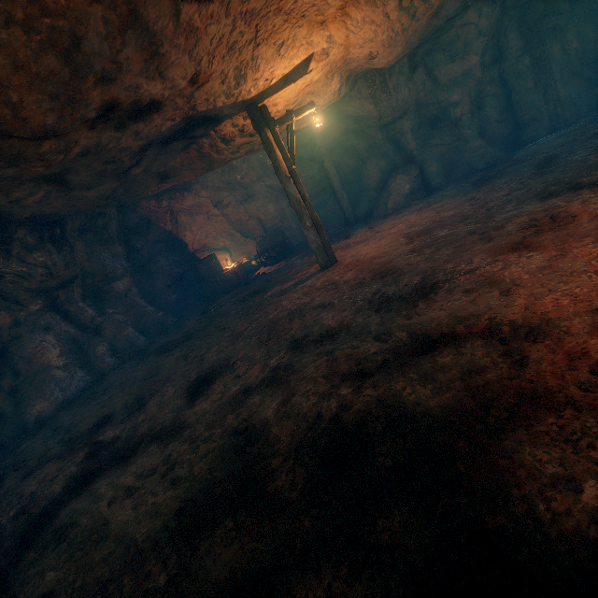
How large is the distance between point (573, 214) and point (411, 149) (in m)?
9.45

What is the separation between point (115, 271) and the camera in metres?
11.5

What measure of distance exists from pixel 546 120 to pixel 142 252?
1772cm

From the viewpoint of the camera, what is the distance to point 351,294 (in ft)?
19.6

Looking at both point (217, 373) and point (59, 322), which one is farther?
point (59, 322)

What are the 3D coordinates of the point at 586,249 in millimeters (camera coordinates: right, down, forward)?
(3543, -605, 3688)

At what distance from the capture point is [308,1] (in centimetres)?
576

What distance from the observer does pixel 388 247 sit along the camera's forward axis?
7598 millimetres

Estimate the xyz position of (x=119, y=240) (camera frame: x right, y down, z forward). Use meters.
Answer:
(-7.50, -2.43, 12.46)

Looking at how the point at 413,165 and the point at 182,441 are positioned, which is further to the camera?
the point at 413,165

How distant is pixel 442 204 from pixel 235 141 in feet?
22.1

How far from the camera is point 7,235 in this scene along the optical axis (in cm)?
778

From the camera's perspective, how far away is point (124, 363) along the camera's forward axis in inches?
396

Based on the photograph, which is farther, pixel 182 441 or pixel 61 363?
pixel 61 363

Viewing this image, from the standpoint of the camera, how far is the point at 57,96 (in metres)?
3.99

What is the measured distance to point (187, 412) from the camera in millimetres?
4852

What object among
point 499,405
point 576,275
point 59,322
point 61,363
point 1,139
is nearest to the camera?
point 499,405

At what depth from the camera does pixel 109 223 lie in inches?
456

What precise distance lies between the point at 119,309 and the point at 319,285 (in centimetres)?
867

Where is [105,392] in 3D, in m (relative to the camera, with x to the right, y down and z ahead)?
(-5.19, 2.51, 8.01)

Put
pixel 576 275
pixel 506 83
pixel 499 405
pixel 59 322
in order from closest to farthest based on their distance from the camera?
pixel 499 405
pixel 576 275
pixel 59 322
pixel 506 83

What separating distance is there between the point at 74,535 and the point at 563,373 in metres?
5.06

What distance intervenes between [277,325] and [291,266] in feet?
17.6
